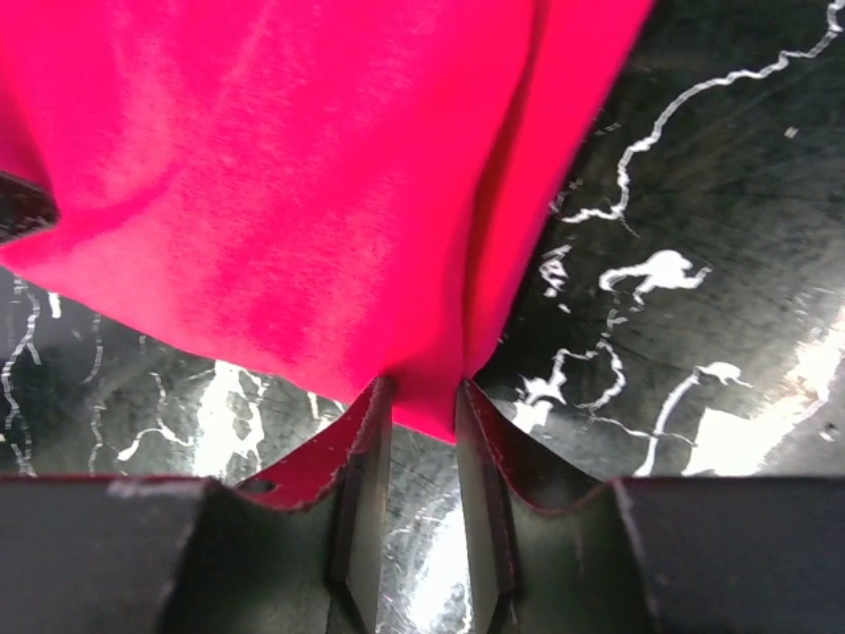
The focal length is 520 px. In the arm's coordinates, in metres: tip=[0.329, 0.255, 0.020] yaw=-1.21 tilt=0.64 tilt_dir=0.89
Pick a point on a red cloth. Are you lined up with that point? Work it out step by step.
Red cloth: at (304, 190)
Spot straight below the gripper: (421, 390)
Error right in the picture ≈ -0.029 m
Error up in the picture ≈ 0.056 m
Picture right, in the arm's axes = (cos(yaw), sin(yaw)) = (cos(-1.21), sin(-1.21)) = (0.353, -0.936)
Picture up, in the arm's axes = (-sin(yaw), cos(yaw)) = (0.936, 0.353)
Move = error right · picture right + error up · picture up = -0.029 · (0.353, -0.936) + 0.056 · (0.936, 0.353) = (0.042, 0.047) m
Goal = tip + move = (0.329, 0.255) + (0.042, 0.047) = (0.371, 0.302) m
Distance to move = √(0.042² + 0.047²) = 0.063 m
Lined up (within 0.02 m)? 0.063 ≥ 0.02, so no
